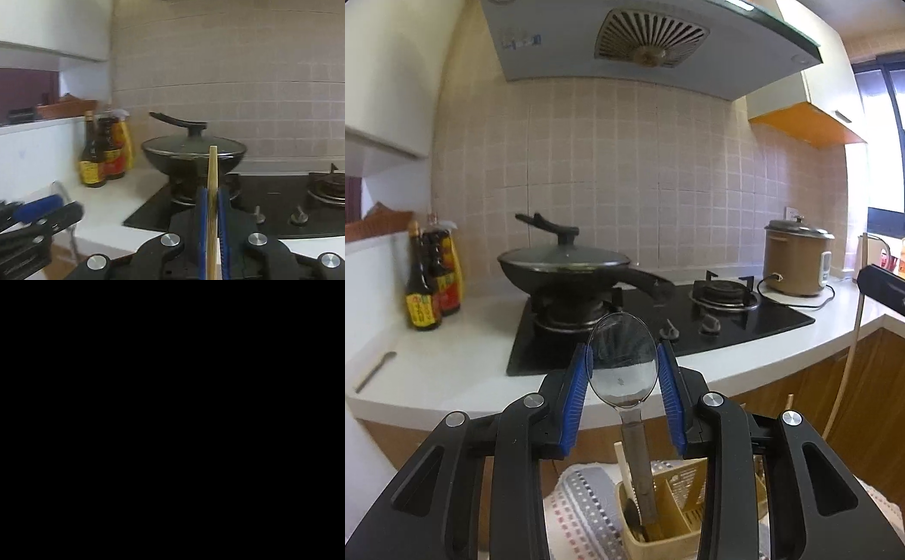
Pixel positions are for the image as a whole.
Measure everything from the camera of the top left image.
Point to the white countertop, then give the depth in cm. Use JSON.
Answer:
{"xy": [106, 213], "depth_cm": 61.0}

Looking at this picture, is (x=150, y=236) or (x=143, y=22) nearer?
(x=150, y=236)

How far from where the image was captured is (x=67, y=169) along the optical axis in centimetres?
81.3

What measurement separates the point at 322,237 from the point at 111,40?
3.679ft

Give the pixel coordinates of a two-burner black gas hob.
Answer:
(290, 210)

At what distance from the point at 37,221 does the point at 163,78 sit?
88.3 cm

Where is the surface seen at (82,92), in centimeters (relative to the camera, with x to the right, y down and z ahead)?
(-45.8, -22.9, 110.6)

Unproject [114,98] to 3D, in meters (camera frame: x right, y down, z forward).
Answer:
(-0.275, -0.193, 1.077)

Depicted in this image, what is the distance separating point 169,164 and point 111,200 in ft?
0.794

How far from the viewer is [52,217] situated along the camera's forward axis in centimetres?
17.3

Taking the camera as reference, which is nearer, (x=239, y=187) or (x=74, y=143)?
(x=239, y=187)

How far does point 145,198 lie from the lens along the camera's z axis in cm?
70.8

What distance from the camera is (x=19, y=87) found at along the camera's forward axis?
1.181 meters

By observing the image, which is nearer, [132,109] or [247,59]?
[247,59]

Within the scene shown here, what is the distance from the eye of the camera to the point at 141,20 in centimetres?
97.3

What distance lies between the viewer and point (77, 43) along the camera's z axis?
83.4cm

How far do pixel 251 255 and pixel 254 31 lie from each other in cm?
93.0

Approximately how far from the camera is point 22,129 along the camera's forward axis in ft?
2.034

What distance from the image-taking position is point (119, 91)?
3.490 feet
